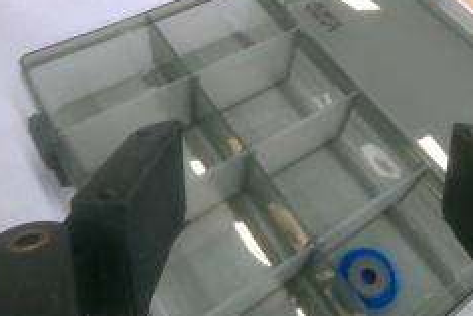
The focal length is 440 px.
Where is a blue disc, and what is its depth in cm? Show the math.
Location: (365, 266)
Edges: (352, 251), (392, 301)
Size in pixels = √((392 - 352)² + (301 - 251)²) = 64 px
Actual size ≈ 2.8 cm
Distance from the camera = focal length · actual size / size in pixels = 440 · 2.8 / 64 = 19.2 cm
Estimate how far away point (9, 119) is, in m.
0.227
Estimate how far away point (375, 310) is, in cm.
19.4
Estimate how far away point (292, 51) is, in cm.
24.1
